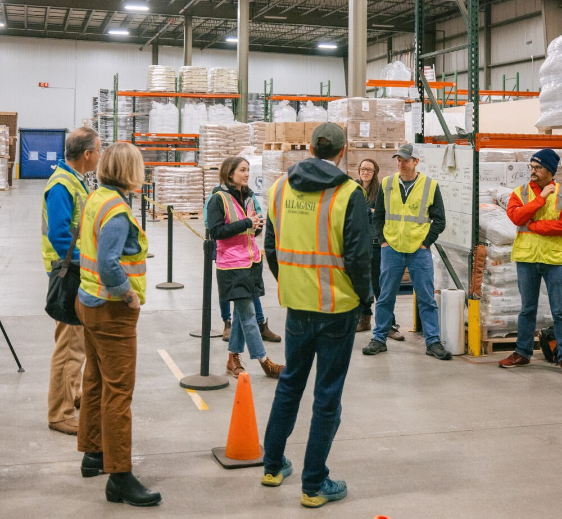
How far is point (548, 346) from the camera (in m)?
6.457
